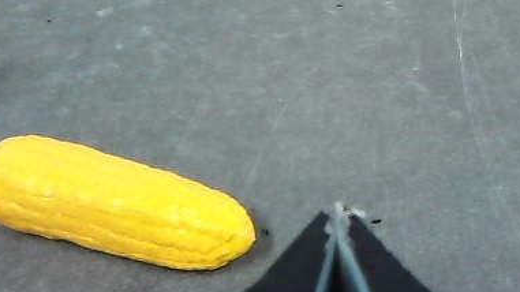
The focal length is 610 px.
Align with the corn at (115, 205): left or right? Tell me briefly.
To bring the tool in line with the corn at (115, 205), nudge it left.
would 5 cm of forward travel leave the gripper short of the corn at (115, 205)
yes
